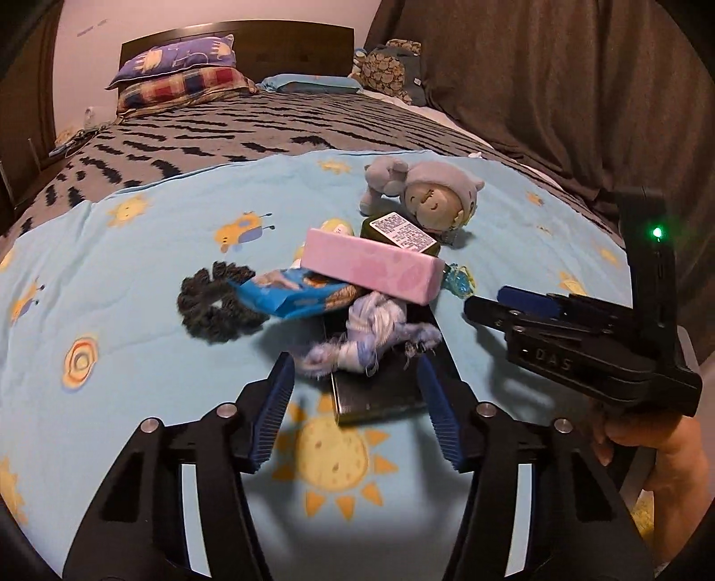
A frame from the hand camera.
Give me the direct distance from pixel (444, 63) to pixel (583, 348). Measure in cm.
~153.8 centimetres
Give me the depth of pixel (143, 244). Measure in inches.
It's roughly 8.2 inches from the lens.
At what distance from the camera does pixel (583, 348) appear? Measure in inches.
3.8 inches, roughly.
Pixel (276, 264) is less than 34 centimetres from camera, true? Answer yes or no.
yes
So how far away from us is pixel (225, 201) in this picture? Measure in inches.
It's about 10.8 inches away.
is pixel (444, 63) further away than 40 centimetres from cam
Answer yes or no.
yes
